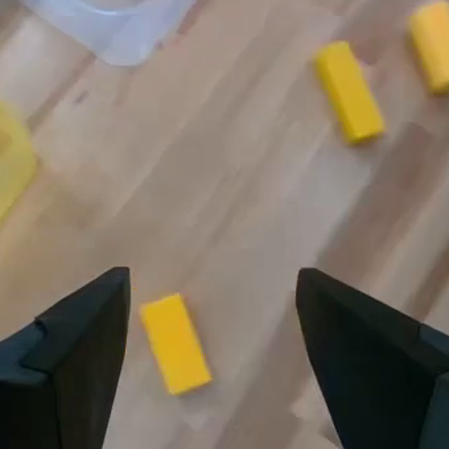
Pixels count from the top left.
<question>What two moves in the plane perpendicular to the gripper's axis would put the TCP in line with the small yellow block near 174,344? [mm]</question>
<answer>16 millimeters to the left, 122 millimeters down</answer>
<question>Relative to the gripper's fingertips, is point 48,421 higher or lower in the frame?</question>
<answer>lower</answer>
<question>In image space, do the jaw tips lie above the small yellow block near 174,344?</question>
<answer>yes</answer>
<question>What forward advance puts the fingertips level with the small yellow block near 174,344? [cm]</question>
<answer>14.2 centimeters</answer>
